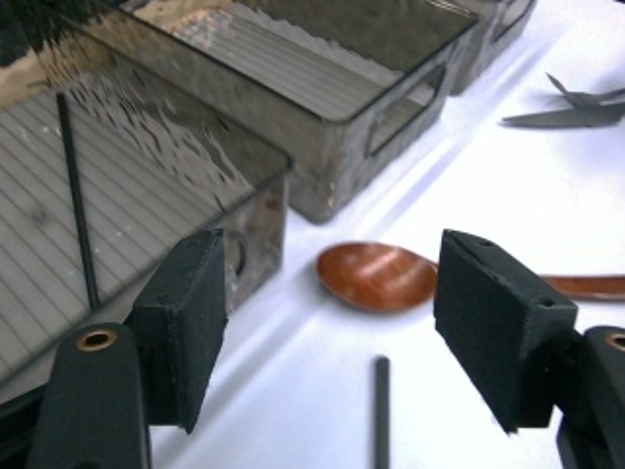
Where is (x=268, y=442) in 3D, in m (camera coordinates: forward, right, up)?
(0.184, -0.019, -0.091)

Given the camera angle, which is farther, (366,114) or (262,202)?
(366,114)

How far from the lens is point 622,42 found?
41.9 cm

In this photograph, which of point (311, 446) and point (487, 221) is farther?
point (487, 221)

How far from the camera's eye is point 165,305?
0.069m

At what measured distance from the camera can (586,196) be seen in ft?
0.953

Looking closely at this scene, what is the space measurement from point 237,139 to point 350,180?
76mm

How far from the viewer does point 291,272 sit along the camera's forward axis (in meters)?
0.236

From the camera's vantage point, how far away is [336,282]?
0.217m

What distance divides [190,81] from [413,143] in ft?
0.522

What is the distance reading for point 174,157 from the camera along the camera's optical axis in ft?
0.826

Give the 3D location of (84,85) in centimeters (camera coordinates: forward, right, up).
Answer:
(27.4, -15.1, 9.9)

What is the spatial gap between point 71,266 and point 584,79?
427 mm

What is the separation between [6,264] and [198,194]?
0.363 feet

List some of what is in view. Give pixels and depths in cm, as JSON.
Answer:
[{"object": "brown spoon", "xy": [379, 274], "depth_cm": 22.1}]

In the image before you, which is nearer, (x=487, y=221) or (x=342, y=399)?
(x=342, y=399)

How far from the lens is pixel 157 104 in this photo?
22.7 centimetres

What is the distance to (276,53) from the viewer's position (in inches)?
14.44
